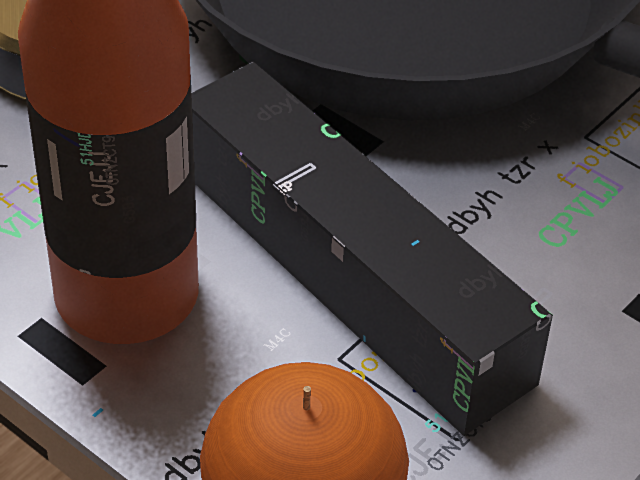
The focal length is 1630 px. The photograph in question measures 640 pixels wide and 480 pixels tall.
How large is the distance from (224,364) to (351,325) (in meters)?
0.05

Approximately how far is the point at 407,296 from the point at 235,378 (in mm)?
79

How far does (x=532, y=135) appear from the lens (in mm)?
749

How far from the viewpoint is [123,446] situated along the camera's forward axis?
62.3cm

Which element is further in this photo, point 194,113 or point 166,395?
point 194,113

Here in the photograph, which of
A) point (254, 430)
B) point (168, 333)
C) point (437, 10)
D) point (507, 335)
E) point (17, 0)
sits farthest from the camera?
point (437, 10)

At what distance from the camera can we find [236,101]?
2.273ft

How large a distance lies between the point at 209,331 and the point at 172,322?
1.6 cm

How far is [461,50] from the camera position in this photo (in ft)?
2.57

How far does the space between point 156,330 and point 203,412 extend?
4.3cm

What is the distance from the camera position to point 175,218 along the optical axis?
0.62m

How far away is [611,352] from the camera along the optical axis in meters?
0.66

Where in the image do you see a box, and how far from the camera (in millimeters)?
(368,249), 636 millimeters

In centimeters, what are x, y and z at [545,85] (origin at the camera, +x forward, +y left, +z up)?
(76.5, -10.6, 7.2)

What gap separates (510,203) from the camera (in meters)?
0.72

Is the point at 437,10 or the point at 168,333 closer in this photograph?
the point at 168,333

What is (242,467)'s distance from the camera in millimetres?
548

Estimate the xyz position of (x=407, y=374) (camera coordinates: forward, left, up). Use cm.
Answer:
(64.3, -3.4, -5.3)
